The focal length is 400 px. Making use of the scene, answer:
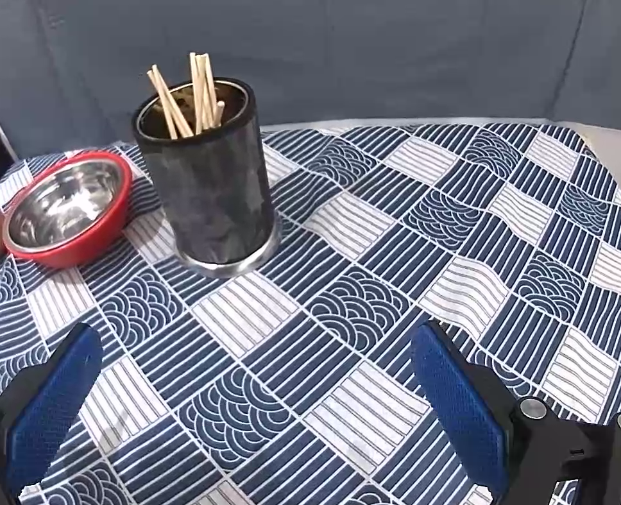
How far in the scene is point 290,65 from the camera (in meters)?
0.47

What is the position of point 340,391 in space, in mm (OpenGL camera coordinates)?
(27, -113, -309)

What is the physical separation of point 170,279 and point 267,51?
30.2 cm

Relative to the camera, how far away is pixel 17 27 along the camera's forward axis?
37.4 cm

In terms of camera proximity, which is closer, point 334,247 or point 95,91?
point 334,247

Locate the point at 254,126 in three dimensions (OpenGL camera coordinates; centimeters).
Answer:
(-4.4, 10.2, -30.7)

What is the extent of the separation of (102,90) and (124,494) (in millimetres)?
511

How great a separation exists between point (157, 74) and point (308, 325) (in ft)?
0.87

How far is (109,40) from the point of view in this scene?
1.360ft

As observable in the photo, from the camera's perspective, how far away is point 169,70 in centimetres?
46.0

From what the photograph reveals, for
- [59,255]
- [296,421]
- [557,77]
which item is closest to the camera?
[296,421]

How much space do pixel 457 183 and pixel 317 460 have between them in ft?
1.14

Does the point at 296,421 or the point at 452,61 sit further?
the point at 452,61

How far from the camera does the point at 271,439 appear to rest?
0.28 metres

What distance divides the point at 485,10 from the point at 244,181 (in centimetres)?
37.9

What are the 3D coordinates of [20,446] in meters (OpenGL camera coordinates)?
(-0.060, -0.044, -0.060)

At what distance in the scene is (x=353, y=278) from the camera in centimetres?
38.0

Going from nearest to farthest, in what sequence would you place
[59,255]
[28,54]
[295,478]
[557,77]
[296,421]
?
[295,478]
[296,421]
[59,255]
[28,54]
[557,77]

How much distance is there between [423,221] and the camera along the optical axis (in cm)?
42.1

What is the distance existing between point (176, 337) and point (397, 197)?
283 mm

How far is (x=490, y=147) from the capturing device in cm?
48.2

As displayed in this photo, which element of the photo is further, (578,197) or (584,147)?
(584,147)

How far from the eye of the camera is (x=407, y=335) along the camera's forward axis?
33.8 cm
